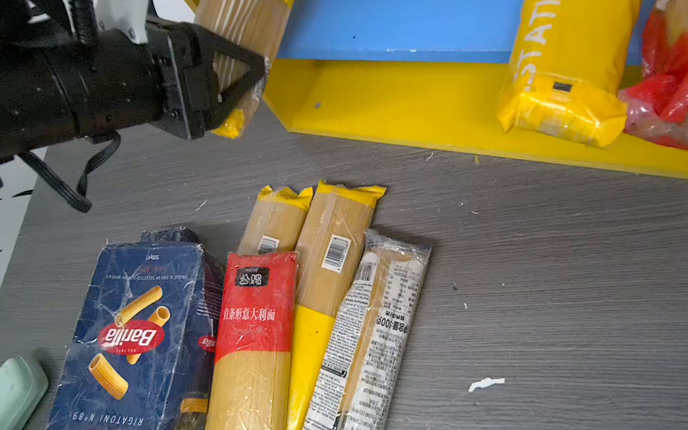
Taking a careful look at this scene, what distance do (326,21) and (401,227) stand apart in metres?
0.213

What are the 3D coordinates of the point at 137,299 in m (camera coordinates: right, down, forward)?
(-0.235, 0.093, 0.415)

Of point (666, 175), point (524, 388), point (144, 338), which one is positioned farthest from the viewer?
point (144, 338)

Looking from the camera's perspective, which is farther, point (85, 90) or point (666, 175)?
point (666, 175)

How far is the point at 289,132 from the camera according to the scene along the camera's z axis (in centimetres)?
53.9

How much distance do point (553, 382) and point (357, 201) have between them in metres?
0.266

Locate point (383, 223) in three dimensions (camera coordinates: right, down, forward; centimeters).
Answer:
(4.8, 1.2, 42.4)

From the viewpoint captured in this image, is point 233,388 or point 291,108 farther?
point 291,108

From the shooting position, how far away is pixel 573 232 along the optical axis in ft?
1.109

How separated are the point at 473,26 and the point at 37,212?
0.805 meters

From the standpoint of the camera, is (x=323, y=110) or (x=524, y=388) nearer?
(x=524, y=388)

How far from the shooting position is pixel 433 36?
0.310 m

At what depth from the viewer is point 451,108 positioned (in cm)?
43.7

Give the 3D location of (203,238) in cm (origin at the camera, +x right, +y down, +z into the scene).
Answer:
(-20.1, 3.5, 52.5)

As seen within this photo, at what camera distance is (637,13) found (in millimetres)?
221

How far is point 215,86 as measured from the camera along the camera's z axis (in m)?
0.285

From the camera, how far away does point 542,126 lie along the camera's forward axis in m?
0.221

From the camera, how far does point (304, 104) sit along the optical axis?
53.0cm

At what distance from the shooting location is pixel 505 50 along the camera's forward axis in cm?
27.8

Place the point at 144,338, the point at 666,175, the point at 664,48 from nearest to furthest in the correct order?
the point at 664,48 → the point at 666,175 → the point at 144,338

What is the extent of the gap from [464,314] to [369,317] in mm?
97

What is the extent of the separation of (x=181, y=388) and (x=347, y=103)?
0.379m

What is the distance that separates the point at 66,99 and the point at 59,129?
0.017 meters
